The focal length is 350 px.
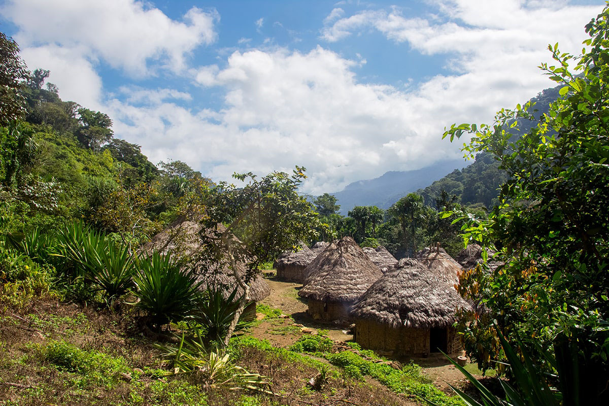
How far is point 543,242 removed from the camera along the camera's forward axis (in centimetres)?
281

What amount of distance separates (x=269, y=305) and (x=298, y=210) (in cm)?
1024

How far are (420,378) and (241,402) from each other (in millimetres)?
5253

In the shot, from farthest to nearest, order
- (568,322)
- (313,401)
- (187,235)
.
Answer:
(187,235) → (313,401) → (568,322)

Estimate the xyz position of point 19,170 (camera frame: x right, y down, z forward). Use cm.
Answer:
(-1172, -135, 1423)

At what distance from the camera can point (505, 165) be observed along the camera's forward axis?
295cm

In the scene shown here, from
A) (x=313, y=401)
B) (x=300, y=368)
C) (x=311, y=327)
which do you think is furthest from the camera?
(x=311, y=327)

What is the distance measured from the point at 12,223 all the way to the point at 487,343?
1325 cm

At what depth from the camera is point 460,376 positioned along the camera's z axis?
895 centimetres

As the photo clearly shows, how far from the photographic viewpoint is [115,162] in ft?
155

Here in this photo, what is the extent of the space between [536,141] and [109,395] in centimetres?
507

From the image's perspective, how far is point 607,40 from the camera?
2484mm

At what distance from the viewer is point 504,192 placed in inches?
114

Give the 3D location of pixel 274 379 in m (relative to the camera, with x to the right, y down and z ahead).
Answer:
(-0.50, 2.99, 5.84)

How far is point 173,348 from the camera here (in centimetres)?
599

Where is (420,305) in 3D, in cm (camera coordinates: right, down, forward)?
(362, 318, 1076)

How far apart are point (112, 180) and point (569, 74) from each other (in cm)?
3281

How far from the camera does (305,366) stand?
6.91 m

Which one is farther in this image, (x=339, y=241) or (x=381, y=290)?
(x=339, y=241)

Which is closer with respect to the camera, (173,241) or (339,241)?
(173,241)

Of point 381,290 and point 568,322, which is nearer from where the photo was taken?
point 568,322

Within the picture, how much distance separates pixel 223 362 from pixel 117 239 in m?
13.7

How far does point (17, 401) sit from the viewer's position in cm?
338
